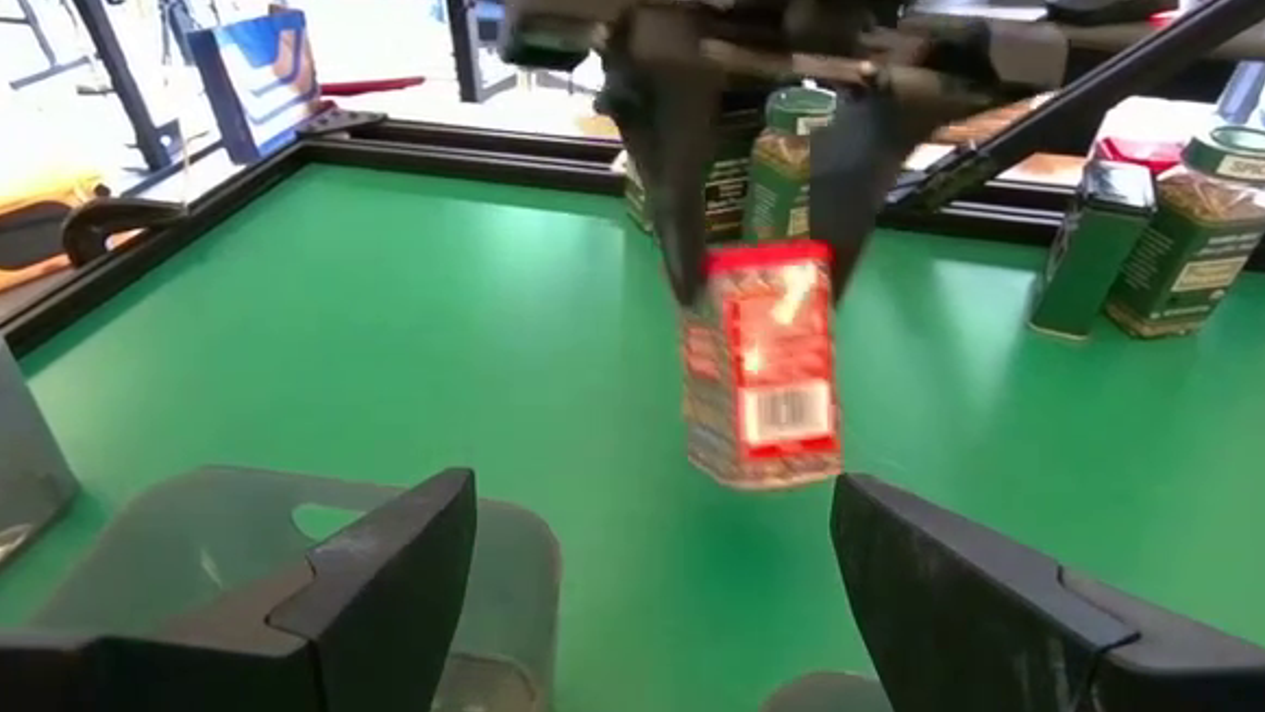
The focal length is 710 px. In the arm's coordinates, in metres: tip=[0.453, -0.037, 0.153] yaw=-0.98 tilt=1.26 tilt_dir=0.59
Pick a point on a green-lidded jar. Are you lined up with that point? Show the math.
Green-lidded jar: pixel (1220, 192)
Where the gripper would land, going straight down: below the picture
Gap right in the picture ≈ 0.302 m
Gap up in the picture ≈ 0.258 m
Picture right, in the arm's axes = (cos(yaw), sin(yaw)) = (cos(-0.98), sin(-0.98)) = (0.557, -0.830)
Picture up, in the arm's axes = (-sin(yaw), cos(yaw)) = (0.830, 0.557)
Move = gap right × picture right + gap up × picture up = 0.302 × (0.557, -0.830) + 0.258 × (0.830, 0.557) = (0.382, -0.107) m
New position = tip + move = (0.453, -0.037) + (0.382, -0.107) = (0.835, -0.144) m
Length of the move = √(0.382² + (-0.107)²) = 0.397 m
Lined up (within 0.02 m)? 0.397 ≥ 0.02, so no
